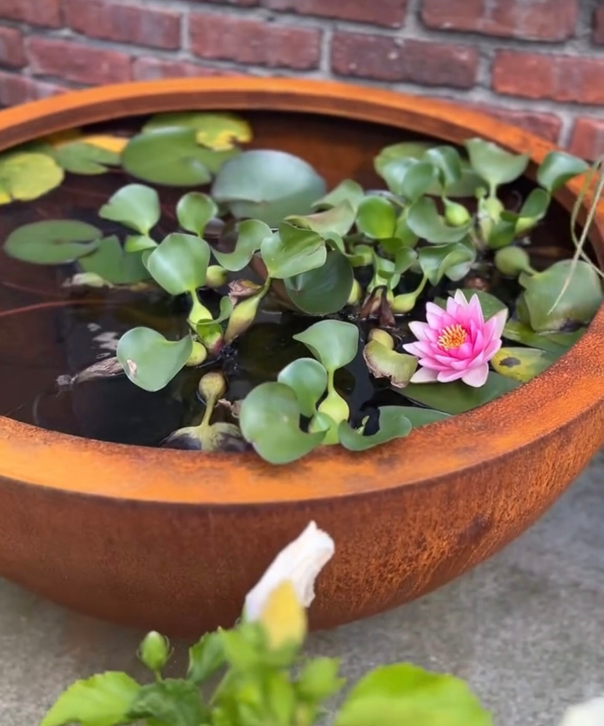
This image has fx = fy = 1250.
I'd like the distance from the camera to the pink water lily flower. In m, please. Tell me briefly. The pink water lily flower sits about 1.07 m away.
Determine whether the lily pad at column 268, row 186 is positioned farther from the camera than the red brick at column 404, row 60. no
Determine the additional camera distance of the point at column 152, row 21 over the point at column 560, row 578. In m, please. Tell me briefly. Roughly 0.41 m.
